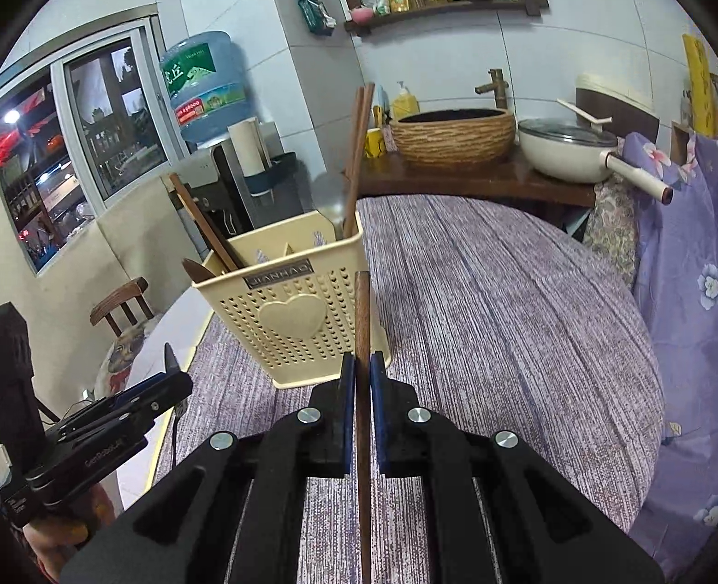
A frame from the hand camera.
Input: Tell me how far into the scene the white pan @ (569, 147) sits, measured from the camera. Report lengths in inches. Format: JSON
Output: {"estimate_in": 16.8}
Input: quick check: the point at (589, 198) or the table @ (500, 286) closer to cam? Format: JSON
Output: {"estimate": "table @ (500, 286)"}
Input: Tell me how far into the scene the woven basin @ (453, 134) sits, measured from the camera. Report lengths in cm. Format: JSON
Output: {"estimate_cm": 58.8}
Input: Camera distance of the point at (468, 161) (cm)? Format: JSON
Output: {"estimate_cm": 64.1}
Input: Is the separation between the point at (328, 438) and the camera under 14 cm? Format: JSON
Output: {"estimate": true}
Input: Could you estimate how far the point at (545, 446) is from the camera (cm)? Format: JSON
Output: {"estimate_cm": 17.4}
